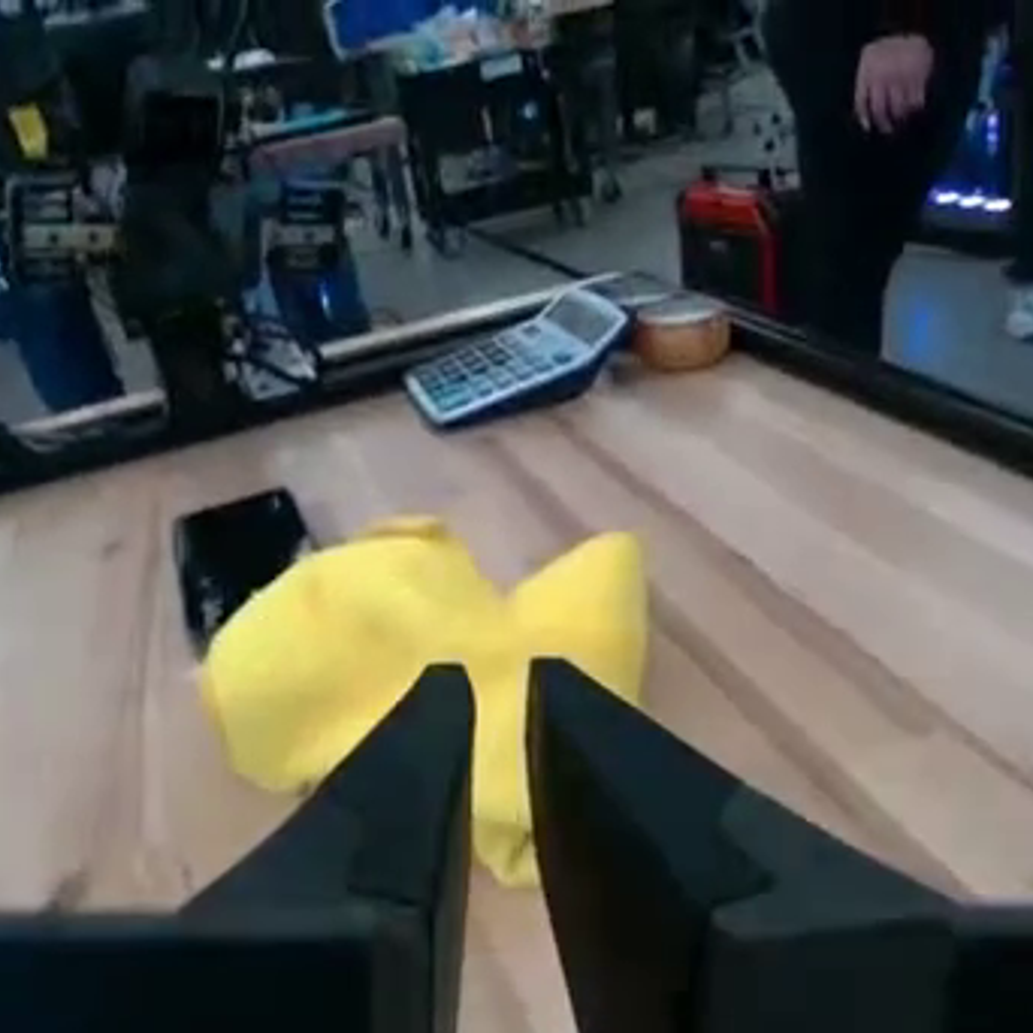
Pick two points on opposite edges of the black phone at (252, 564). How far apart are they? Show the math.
Real size ~ 7.0 cm
Opposite edges: (182, 586), (312, 547)
Size in pixels = sqrt((312 - 182)**2 + (586 - 547)**2) = 136 px
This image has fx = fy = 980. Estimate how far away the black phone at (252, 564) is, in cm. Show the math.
Depth = focal length * real size / size in pixels = 980 * 7.0 / 136 = 50.4 cm
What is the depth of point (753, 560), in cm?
42.6
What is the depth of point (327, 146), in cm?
59.0
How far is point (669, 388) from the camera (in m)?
0.620
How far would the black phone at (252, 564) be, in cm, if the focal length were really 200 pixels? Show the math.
Depth = focal length * real size / size in pixels = 200 * 7.0 / 136 = 10.3 cm
